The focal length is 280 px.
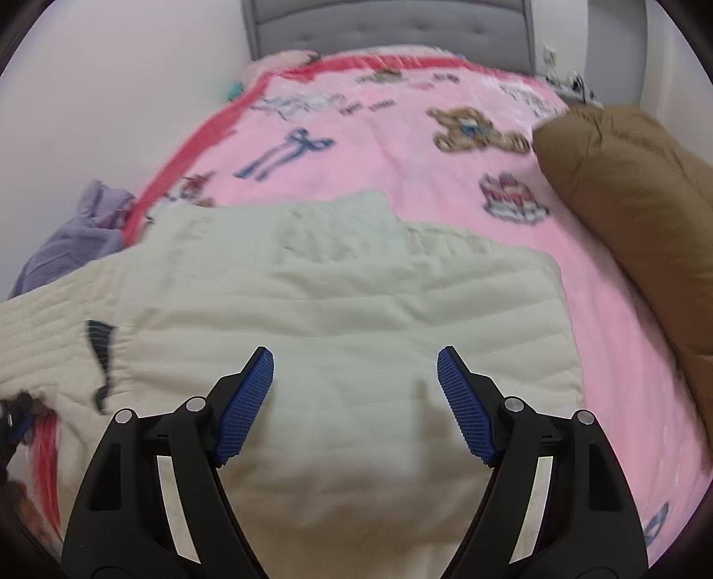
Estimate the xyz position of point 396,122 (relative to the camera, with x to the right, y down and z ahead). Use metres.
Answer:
(0.082, -0.319, 0.473)

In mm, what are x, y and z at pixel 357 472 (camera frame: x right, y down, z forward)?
(1, 93, 113)

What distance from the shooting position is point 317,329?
0.17 metres

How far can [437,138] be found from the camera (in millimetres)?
414

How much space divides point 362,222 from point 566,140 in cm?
27.8

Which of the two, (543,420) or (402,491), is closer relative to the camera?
(543,420)

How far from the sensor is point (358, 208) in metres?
0.24

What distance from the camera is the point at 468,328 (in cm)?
16.7

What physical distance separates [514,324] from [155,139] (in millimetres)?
1117

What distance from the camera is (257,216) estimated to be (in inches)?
9.51

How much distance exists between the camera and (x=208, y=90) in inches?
34.68

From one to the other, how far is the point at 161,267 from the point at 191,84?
1110 mm

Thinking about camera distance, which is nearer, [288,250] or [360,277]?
[360,277]

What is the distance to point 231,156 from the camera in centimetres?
48.1

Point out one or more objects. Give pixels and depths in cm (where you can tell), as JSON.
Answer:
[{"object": "purple cloth", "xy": [75, 232]}, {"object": "big cream puffy jacket", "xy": [338, 311], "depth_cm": 17.4}, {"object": "bed", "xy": [592, 338]}, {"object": "grey headboard", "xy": [387, 26]}]

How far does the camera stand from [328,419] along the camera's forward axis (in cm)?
13.2

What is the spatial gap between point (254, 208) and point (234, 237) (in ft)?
0.14

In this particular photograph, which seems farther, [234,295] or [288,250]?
[288,250]
